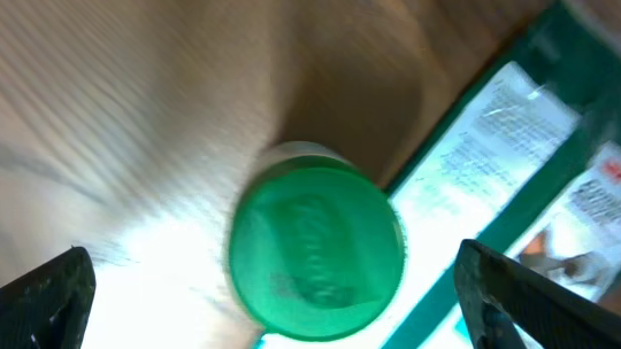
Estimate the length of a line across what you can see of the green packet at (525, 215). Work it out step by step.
Actual size: about 13.5 cm
Edges: (431, 134), (607, 286)
Size in the image = sqrt((607 - 431)^2 + (286 - 134)^2) = 233 px
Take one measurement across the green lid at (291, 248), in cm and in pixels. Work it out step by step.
Actual size: about 6.5 cm
Edges: (229, 248), (404, 248)
Size in the image = 404 - 229 = 175 px
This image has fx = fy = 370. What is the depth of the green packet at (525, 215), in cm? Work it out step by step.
Depth = focal length * actual size / size in the image = 370 * 13.5 / 233 = 21.4 cm
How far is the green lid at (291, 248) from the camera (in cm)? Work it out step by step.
Depth = focal length * actual size / size in the image = 370 * 6.5 / 175 = 13.7 cm
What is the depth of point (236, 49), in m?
0.206
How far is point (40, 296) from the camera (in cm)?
7.6
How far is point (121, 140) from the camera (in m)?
0.211
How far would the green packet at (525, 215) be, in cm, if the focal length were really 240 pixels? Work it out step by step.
Depth = focal length * actual size / size in the image = 240 * 13.5 / 233 = 13.9 cm
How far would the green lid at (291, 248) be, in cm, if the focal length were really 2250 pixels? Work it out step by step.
Depth = focal length * actual size / size in the image = 2250 * 6.5 / 175 = 83.6 cm
